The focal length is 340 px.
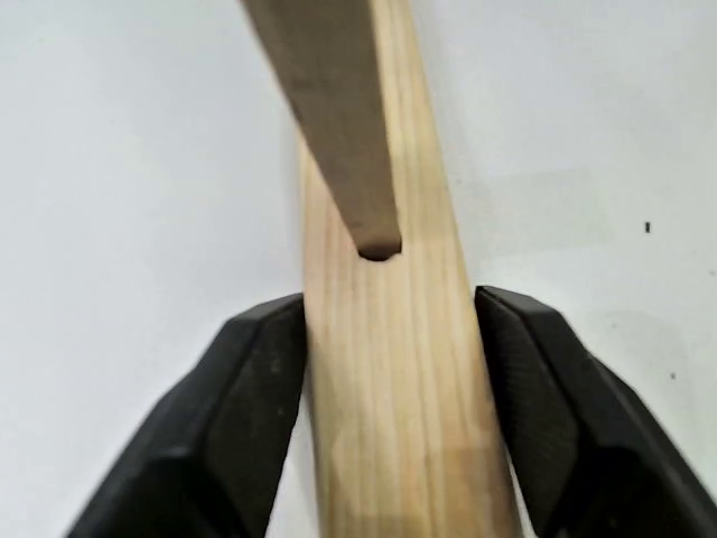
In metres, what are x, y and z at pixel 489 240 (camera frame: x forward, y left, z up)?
(0.110, -0.036, 0.015)

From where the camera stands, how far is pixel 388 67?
110 millimetres

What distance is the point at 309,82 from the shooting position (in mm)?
42

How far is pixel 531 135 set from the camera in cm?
11.9

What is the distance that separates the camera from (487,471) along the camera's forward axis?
0.07 metres

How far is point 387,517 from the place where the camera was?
72mm

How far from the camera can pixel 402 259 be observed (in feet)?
0.29

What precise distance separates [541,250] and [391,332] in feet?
0.19

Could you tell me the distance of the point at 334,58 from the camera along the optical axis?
40mm

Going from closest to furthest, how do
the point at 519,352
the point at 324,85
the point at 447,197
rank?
the point at 324,85, the point at 519,352, the point at 447,197

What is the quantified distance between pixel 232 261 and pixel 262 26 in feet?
0.27

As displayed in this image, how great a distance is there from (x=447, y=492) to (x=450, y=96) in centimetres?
12.7

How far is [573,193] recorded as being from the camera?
0.366 feet

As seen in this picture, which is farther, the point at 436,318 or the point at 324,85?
the point at 436,318

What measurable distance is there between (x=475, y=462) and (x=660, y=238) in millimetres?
92

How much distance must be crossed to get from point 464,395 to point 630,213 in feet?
0.28

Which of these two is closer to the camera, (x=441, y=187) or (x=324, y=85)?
(x=324, y=85)

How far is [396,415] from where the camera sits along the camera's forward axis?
0.253 feet

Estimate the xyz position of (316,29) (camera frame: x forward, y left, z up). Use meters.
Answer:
(0.037, 0.007, 0.028)

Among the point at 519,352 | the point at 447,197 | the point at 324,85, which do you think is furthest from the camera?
the point at 447,197

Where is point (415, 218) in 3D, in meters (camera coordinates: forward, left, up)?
(0.093, -0.010, 0.019)
